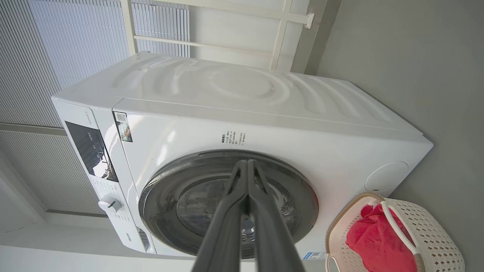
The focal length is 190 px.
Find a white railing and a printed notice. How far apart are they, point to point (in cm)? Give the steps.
White railing: at (283, 14), depth ≈ 100.0 cm
Printed notice: at (232, 137), depth ≈ 37.1 cm
Difference in the image plane ≈ 75.2 cm
Depth difference = 100.0 − 37.1 = 62.9 cm
Straight-line distance = √(difference in the image plane² + depth difference²) = √(75.2² + 62.9²) = 98.0 cm
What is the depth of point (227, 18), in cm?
104.2
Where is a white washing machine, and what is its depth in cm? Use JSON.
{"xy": [168, 116], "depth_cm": 34.5}
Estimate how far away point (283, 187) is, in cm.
42.6
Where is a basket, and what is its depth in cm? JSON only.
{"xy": [436, 252], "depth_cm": 30.3}
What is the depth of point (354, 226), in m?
0.498
